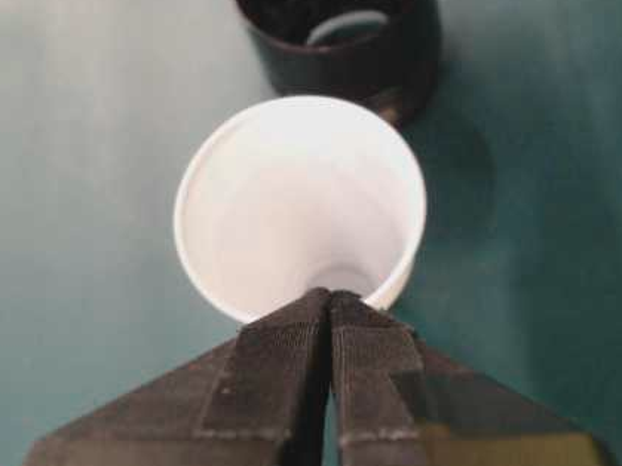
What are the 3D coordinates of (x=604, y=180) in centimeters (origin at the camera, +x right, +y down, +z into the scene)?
(11.1, -2.0, 34.8)

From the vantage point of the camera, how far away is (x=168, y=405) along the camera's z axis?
0.078 metres

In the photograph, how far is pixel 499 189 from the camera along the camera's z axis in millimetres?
355

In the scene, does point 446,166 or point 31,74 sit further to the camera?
point 31,74

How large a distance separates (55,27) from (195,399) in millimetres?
387

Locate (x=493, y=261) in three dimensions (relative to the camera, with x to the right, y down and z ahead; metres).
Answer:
(0.067, 0.011, 0.342)

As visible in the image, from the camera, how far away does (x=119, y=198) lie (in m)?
0.387

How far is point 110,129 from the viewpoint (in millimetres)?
404

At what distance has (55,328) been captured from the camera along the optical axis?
366mm

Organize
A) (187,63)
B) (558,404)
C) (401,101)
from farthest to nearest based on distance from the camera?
(187,63)
(401,101)
(558,404)

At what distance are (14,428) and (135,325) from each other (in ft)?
0.194

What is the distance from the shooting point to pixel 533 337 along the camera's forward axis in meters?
0.326

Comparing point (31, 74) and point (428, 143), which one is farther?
point (31, 74)

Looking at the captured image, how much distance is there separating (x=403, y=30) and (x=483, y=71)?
7.1cm

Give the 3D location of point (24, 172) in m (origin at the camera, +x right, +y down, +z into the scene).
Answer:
(-0.121, -0.025, 0.403)

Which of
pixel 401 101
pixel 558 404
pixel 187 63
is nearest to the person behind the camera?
pixel 558 404

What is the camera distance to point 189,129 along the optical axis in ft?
1.298

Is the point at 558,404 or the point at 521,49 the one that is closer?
the point at 558,404

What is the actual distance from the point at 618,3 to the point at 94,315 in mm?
246

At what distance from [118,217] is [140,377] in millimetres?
71

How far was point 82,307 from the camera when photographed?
368mm

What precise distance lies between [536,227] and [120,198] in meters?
0.167

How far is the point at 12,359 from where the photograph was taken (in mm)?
364
